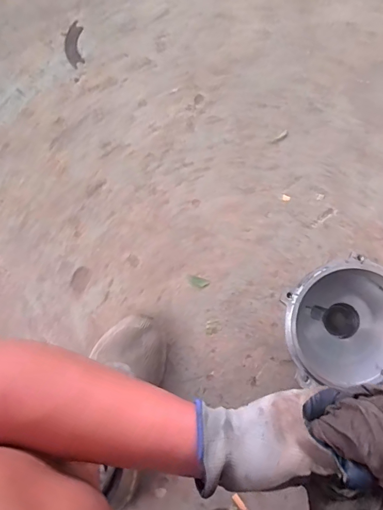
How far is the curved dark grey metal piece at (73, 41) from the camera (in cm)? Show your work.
Edge pixels: (74, 21), (75, 69)
Actual span ≈ 9.5 cm
Span in pixels = √((75 − 74)² + (69 − 21)²) = 48 px
Focal length ≈ 390 px
Depth = focal length × actual span / span in pixels = 390 × 9.5 / 48 = 77.2 cm
